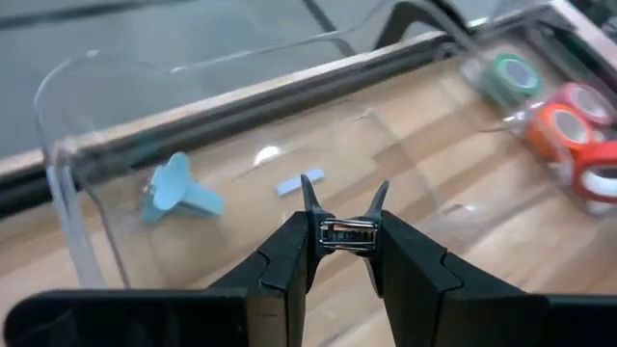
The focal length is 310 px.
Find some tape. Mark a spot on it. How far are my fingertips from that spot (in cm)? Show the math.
Where the fingertips would meet: pixel (339, 231), depth ≈ 11.0 cm
Tape: pixel (594, 182), depth ≈ 30.3 cm
Forward = object depth - fingertip depth = 30.3 - 11.0 = 19.3 cm
Right of the fingertips ≈ 26.8 cm
Down from the fingertips ≈ -1.3 cm
Distance = √(forward² + right² + down²) = √(19.3² + 26.8² + (-1.3)²) = 33.1 cm
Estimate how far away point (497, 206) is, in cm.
30.1
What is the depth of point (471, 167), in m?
0.317
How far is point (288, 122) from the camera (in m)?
0.289
